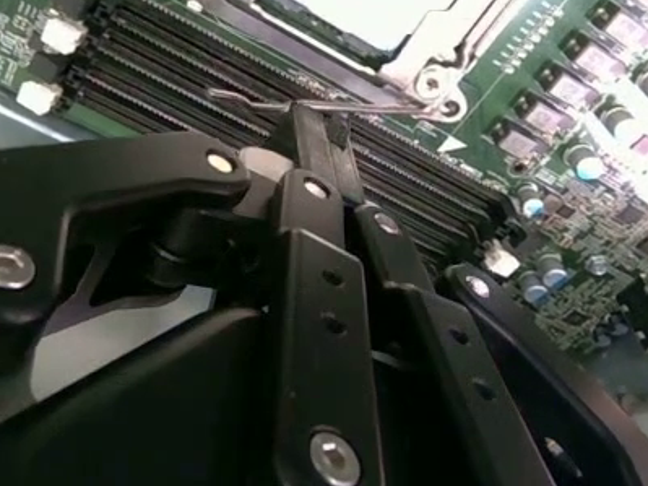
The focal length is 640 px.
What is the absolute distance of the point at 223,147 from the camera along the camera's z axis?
114mm

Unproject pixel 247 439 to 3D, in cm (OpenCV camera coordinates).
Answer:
(-0.8, 2.1, 7.0)

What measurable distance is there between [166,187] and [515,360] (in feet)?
0.21

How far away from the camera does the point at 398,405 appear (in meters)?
0.09

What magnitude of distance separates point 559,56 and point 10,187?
15.6 cm

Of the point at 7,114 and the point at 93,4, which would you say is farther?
the point at 7,114

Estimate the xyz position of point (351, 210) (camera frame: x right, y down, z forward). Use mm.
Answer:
(5, -6, 126)

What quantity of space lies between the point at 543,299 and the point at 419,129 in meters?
0.09

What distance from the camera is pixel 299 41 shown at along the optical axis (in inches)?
6.85

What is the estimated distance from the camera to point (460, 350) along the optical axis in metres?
0.09

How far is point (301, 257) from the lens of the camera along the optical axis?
0.09 metres

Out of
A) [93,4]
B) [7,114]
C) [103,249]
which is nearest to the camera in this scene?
[103,249]

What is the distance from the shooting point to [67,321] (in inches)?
3.64

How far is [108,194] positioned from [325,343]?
36mm

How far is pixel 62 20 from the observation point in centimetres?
15.4

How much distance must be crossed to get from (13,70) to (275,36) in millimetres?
78

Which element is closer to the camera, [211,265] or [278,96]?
[211,265]

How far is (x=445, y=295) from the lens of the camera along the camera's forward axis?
0.12 meters

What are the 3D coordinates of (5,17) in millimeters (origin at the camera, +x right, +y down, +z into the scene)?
(-89, -63, 167)

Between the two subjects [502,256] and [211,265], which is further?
[502,256]

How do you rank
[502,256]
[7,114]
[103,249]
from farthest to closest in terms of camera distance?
[502,256], [7,114], [103,249]

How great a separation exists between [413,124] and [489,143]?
2.5cm

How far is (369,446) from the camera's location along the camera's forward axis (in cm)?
6.9
